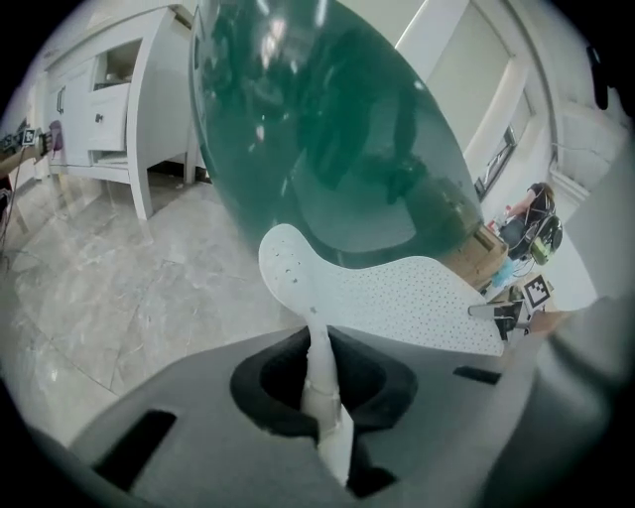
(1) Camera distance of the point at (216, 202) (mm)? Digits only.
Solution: 655
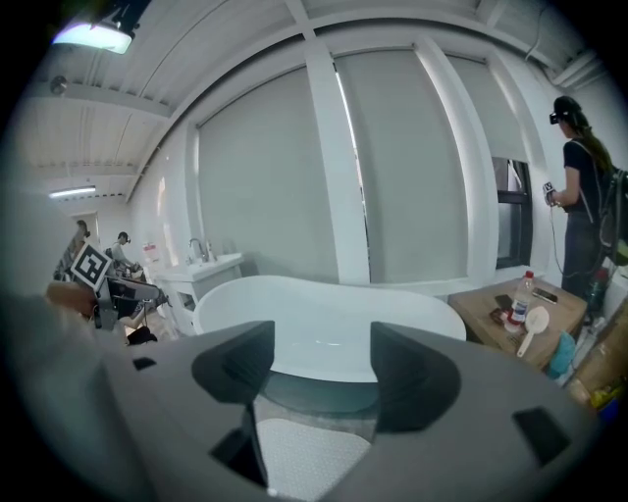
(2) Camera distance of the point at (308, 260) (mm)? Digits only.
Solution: 1207
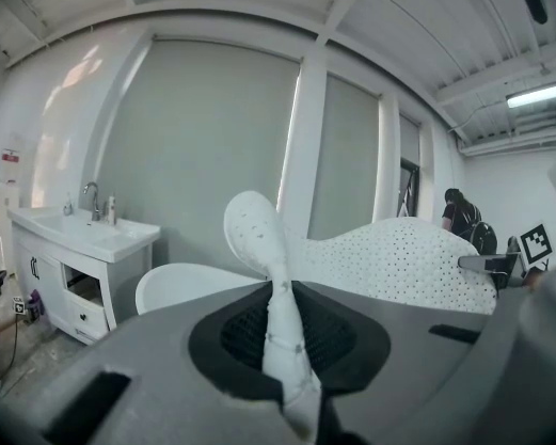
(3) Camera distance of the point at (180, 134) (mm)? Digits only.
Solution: 1035
